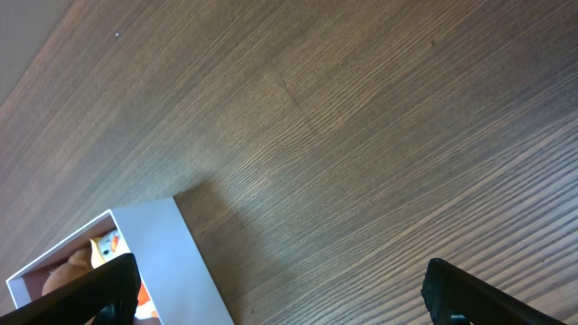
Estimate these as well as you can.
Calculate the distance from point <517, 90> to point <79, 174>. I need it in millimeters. 530 millimeters
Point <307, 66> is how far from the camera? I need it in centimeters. 31.0 centimeters
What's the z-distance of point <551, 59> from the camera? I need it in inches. 9.6 inches
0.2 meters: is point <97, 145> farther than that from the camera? Yes
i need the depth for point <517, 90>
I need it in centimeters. 25.3 centimeters
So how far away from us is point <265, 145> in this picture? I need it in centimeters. 32.7 centimeters
